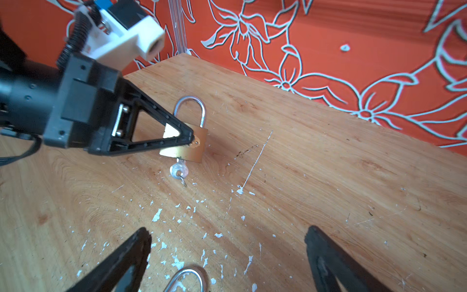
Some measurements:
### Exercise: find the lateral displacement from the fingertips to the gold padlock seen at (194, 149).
4 cm to the left, more or less.

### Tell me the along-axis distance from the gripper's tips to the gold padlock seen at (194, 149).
Still 10 cm.

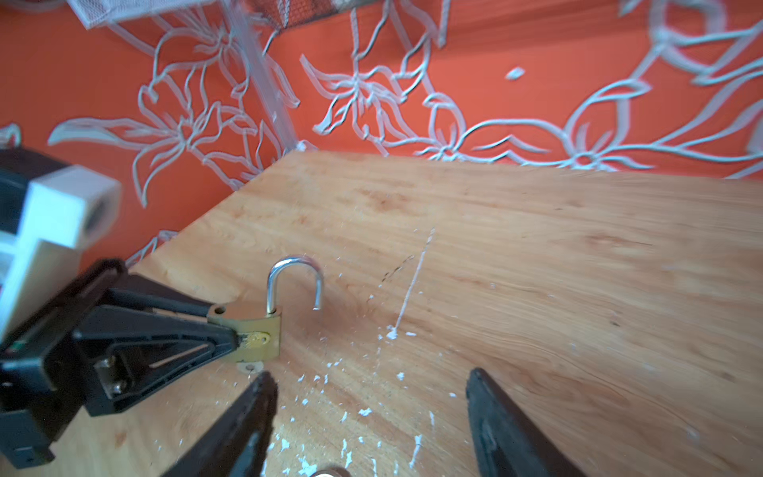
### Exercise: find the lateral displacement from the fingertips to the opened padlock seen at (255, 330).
8 cm to the left, more or less.

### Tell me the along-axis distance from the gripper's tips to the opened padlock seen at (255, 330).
Still 8 cm.

